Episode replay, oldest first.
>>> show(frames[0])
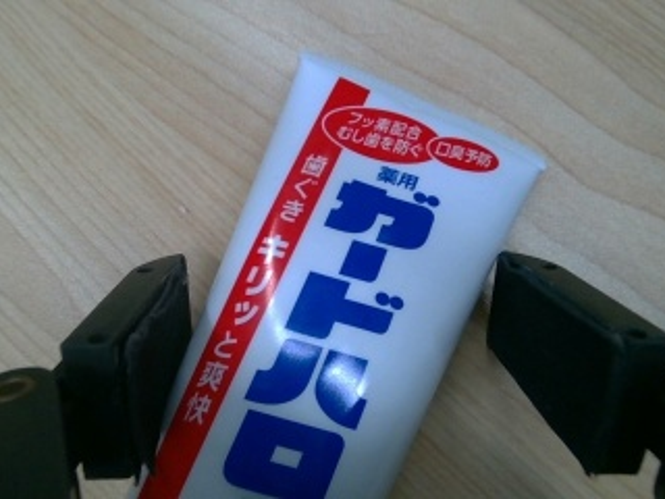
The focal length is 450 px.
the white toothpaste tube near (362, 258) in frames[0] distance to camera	9 cm.
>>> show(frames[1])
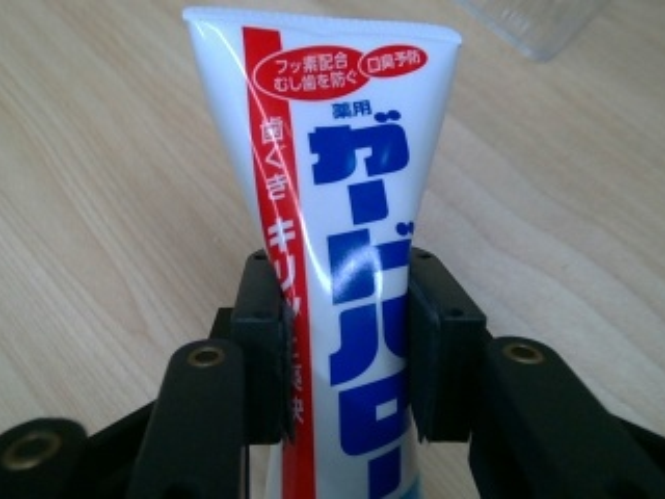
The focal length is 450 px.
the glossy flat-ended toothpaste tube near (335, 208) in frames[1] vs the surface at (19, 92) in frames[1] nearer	The glossy flat-ended toothpaste tube near (335, 208) in frames[1].
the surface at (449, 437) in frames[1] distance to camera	8 cm.
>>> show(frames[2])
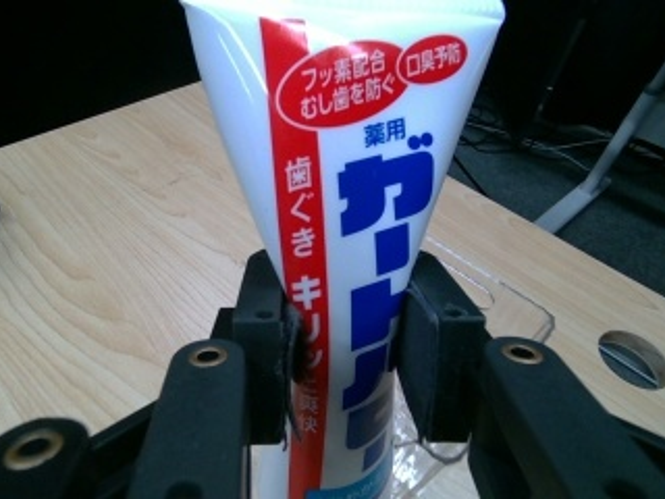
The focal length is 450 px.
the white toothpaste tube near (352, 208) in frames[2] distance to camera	7 cm.
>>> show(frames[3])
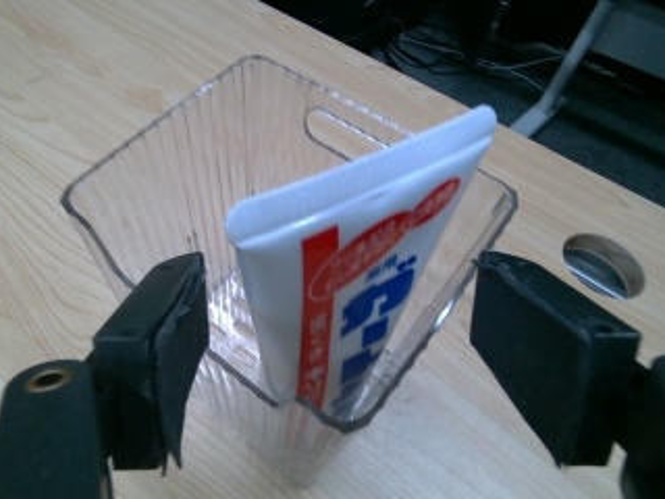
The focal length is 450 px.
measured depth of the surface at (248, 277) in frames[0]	9 cm.
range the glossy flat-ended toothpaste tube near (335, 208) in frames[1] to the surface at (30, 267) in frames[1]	13 cm.
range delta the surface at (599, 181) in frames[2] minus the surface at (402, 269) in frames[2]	158 cm.
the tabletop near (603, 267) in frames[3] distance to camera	30 cm.
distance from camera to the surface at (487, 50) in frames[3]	183 cm.
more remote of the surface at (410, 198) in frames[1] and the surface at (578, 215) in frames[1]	The surface at (578, 215) in frames[1].
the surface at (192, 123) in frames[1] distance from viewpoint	17 cm.
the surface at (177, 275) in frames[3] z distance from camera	8 cm.
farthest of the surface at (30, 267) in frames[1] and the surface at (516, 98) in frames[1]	The surface at (516, 98) in frames[1].
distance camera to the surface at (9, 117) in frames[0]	11 cm.
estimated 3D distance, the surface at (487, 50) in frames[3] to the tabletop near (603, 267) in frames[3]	178 cm.
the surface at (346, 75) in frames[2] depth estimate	6 cm.
